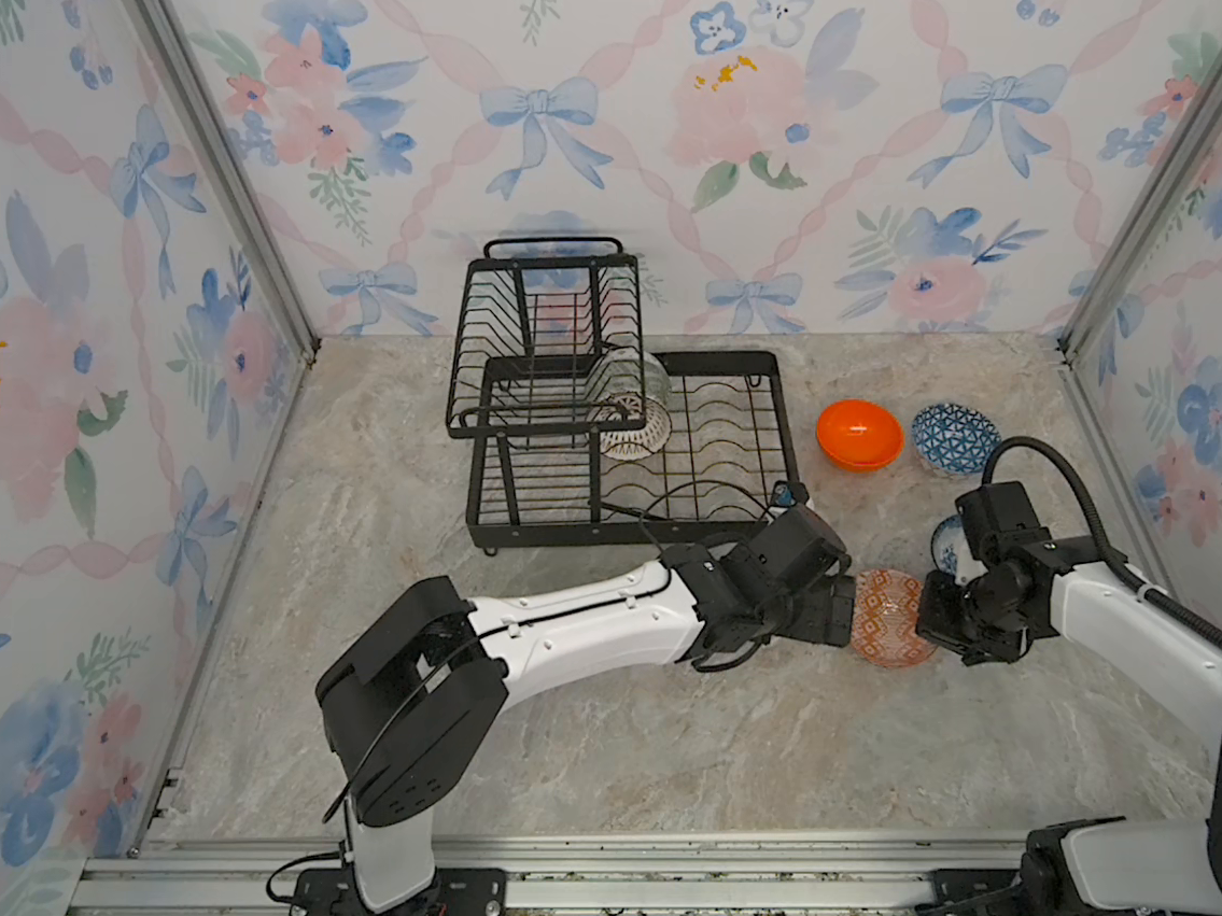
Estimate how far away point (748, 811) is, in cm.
81.7
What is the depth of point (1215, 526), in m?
0.96
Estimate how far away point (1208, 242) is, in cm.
97.1
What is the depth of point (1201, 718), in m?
0.49
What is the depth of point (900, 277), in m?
1.17
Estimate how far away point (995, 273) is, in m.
1.17
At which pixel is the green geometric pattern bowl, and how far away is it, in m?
(651, 377), 1.102 m
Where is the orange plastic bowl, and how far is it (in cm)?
(857, 436), 106.8 cm
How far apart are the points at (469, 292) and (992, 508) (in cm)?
61.8
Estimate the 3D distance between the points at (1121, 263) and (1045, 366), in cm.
17.4
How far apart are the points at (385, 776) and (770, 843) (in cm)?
51.2
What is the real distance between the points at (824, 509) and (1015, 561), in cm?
38.9
